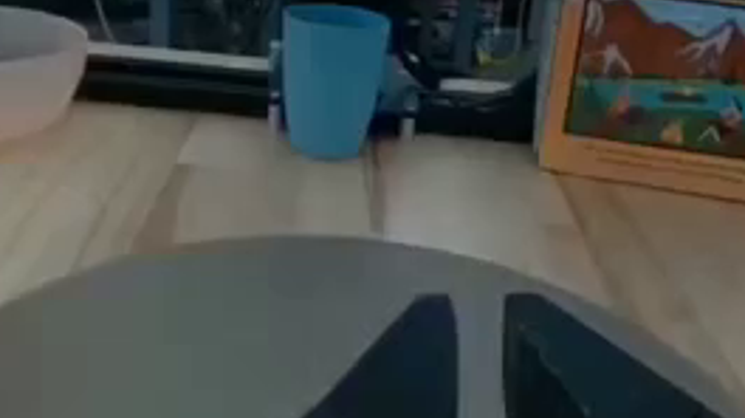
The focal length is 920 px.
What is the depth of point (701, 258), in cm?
60.1
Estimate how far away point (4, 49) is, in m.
0.708
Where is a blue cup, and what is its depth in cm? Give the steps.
Position in the image: (337, 35)
Endpoints: (283, 83), (379, 83)
Apparent size = 379 - 283 = 96 px
True size ≈ 7.0 cm
Distance = focal length · true size / apparent size = 920 · 7.0 / 96 = 67.1 cm
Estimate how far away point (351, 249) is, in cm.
55.0
